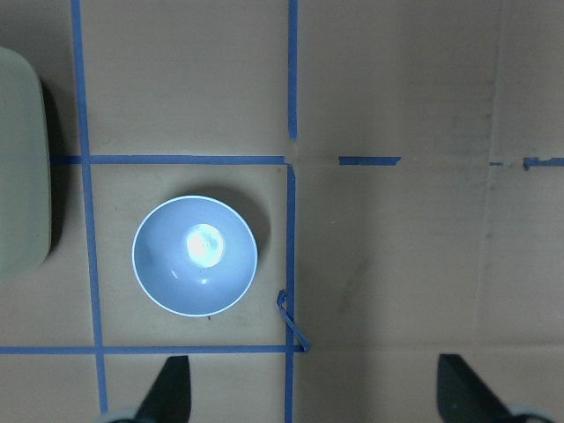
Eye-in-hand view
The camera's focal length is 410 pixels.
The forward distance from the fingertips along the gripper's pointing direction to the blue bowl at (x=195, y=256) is 33.0 cm.
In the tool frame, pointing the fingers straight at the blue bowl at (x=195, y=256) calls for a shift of 12.0 cm to the left and 2.9 cm down.
